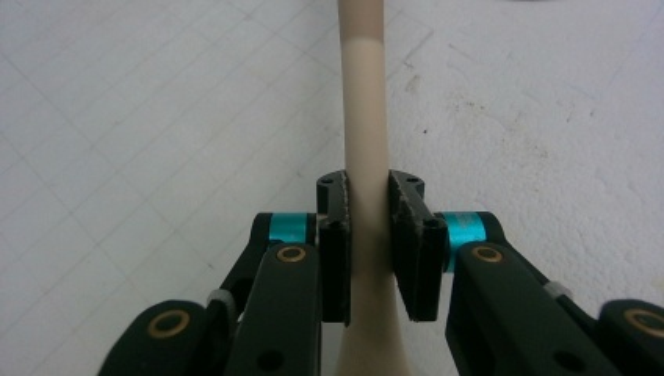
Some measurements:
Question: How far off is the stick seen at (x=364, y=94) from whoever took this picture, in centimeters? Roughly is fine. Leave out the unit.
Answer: 10

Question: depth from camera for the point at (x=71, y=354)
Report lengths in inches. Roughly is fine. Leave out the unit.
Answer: 5

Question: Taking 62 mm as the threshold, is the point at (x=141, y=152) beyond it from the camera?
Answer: Yes

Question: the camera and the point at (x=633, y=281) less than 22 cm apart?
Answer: Yes

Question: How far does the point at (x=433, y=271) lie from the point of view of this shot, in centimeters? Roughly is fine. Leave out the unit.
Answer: 7

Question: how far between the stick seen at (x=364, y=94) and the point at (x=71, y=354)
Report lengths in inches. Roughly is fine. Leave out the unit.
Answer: 5

